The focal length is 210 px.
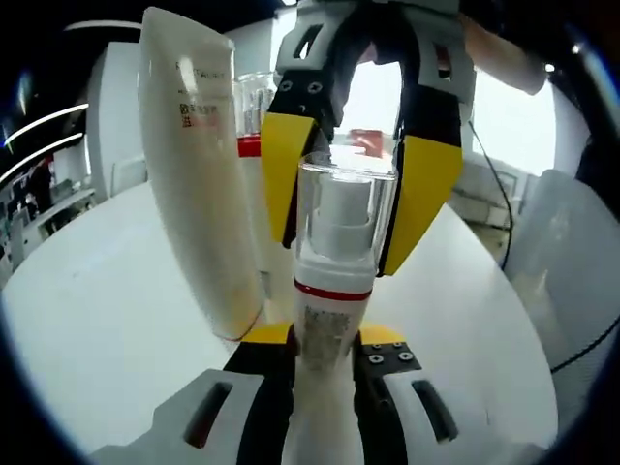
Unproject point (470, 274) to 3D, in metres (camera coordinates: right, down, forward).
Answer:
(0.185, 0.052, 0.189)

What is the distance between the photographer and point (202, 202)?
0.066 metres

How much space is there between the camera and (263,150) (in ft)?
0.233

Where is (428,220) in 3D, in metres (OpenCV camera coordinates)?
(0.036, -0.003, 0.058)

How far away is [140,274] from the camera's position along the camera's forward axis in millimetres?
181

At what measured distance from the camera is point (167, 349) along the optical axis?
109 mm

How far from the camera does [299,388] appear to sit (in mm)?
99

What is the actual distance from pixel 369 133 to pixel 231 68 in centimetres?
143.6

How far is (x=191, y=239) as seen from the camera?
66 millimetres

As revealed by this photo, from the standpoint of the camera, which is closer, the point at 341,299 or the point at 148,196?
the point at 341,299

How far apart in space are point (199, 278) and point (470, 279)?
0.255m

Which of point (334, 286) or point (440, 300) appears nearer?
point (334, 286)

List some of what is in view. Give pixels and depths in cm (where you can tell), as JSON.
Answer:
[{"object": "white table", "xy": [88, 329]}, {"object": "cream tube", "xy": [198, 185], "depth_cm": 6.2}]

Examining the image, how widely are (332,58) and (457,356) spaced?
0.658ft

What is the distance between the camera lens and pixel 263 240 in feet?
0.401

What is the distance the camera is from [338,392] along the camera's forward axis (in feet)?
0.317

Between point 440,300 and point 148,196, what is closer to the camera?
point 440,300

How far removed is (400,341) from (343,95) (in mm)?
117
